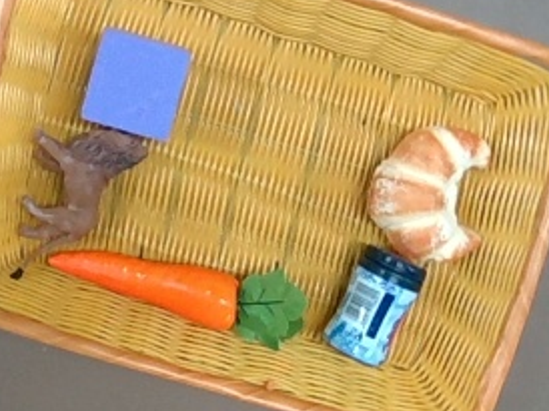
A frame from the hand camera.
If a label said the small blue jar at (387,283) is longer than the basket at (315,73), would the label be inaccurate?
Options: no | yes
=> yes
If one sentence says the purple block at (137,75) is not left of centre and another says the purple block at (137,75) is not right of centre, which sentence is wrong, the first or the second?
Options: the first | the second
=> the first
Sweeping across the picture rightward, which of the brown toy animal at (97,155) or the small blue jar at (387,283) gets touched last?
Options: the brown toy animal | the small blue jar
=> the small blue jar
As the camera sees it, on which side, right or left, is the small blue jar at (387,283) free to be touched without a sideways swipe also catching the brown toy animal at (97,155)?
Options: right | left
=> right
